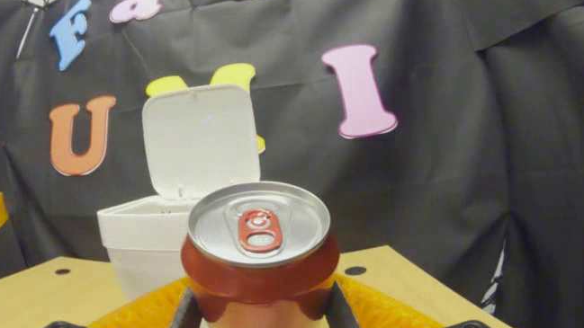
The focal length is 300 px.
1. Looking at this photo, is the red pop can at (259, 285) or the point at (457, 106) farther from where the picture was taken?
the point at (457, 106)
2. Determine the distance from the bin at (139, 249) to the red pop can at (259, 285). Use centimetres.
23.5 cm
3. Any idea how far the point at (262, 306) is from the point at (316, 85) in centimetres?
73.3 cm
4. Which of these two is further from the camera: the point at (161, 167), the bin at (139, 249)?
the point at (161, 167)
